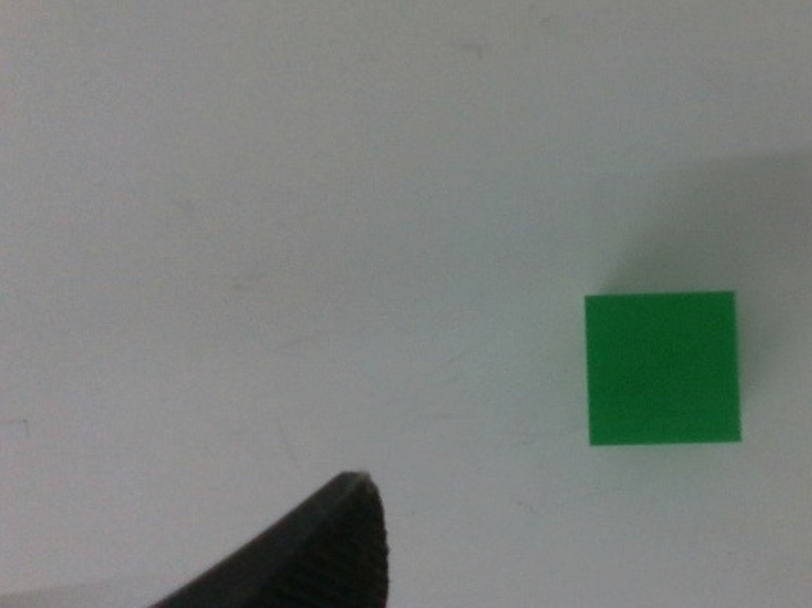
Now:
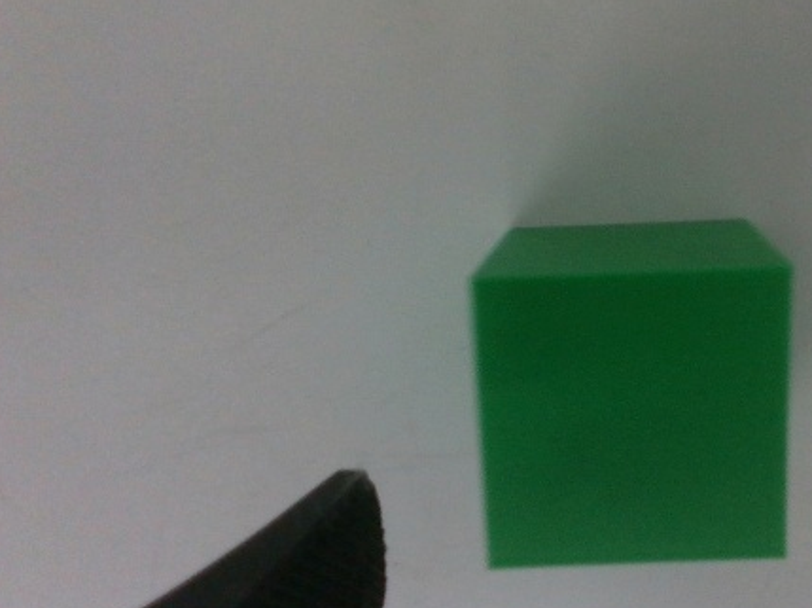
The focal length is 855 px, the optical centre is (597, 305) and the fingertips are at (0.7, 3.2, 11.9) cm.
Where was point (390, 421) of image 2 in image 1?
[523, 412]
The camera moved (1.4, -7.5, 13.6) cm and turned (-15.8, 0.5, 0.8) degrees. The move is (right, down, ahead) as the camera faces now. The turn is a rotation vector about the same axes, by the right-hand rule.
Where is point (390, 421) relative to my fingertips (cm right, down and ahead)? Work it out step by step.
Match in image 1: (523, 412)
Lens distortion: small
With the camera's turn undone = (523, 412) rotated by (15.8, -0.5, -0.8) degrees = (515, 176)
Parallax in y = 176 - 421 = -245 px
Pixels from centre = 176 - 305 = -129 px
Depth = (focal length * move down - pixels from centre * move ahead) / parallax = (855 * (-7.5) - (-129) * 13.6) / (-245) = (-6412.5 - (-1754.4)) / (-245) = -4658.1 / (-245) = 19.0 cm
Right of the camera = (x - centre x) * depth / focal length = (390 - 597) * 19.0 / 855 = -4.6 cm
Down from the camera = (y - centre y) * depth / focal length = (421 - 305) * 19.0 / 855 = 2.6 cm
Offset = (right, down, depth) - fingertips = (-4.6, 2.6, 19.0) - (0.7, 3.2, 11.9) = (-5.3, -0.6, 7.1) cm
Is that point where the fingertips would close? no
